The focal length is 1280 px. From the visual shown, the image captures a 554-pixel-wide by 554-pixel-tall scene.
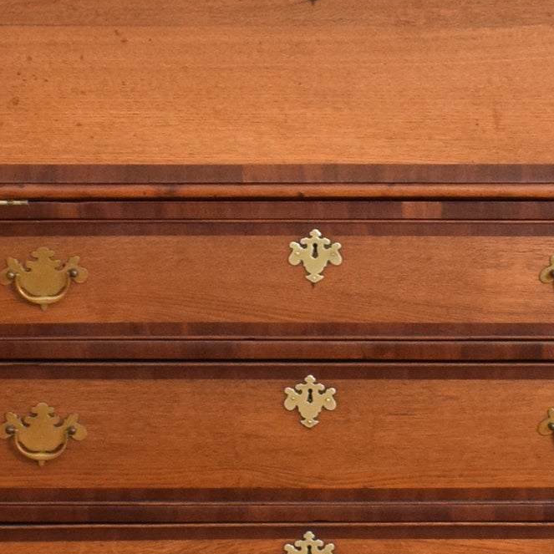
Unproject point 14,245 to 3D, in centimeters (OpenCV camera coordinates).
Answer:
(-36, -4, 178)

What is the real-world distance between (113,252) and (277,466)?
0.38 m

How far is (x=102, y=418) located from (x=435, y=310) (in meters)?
0.49

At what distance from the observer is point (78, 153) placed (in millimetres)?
1798

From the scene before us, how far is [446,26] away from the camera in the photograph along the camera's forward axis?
6.18ft

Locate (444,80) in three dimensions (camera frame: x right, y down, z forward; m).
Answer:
(0.24, -0.28, 1.85)

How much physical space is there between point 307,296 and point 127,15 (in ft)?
1.64

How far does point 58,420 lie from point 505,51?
0.83 m

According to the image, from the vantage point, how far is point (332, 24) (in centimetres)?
189

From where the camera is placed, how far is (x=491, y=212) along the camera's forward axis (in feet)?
5.76

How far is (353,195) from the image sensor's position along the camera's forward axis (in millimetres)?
1757

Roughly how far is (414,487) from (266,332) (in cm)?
30

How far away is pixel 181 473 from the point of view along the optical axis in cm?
179

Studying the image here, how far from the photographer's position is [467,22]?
1.89 meters

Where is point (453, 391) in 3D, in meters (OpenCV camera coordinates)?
(0.25, 0.16, 1.77)

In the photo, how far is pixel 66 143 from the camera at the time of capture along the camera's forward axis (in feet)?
5.93

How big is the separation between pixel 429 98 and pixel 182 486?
655 millimetres

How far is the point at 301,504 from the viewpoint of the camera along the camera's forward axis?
179 centimetres
